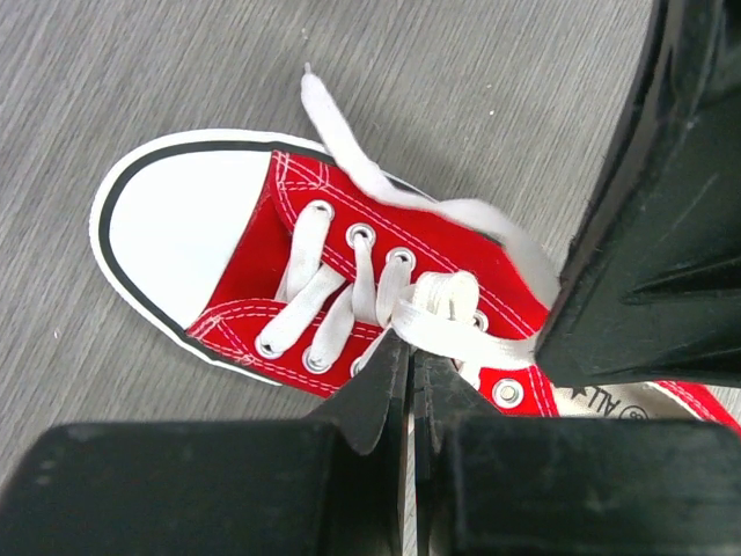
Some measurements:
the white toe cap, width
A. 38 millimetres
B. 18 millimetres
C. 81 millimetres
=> A.
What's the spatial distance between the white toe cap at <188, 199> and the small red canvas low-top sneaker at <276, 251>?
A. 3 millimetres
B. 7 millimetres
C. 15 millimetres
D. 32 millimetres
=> D.
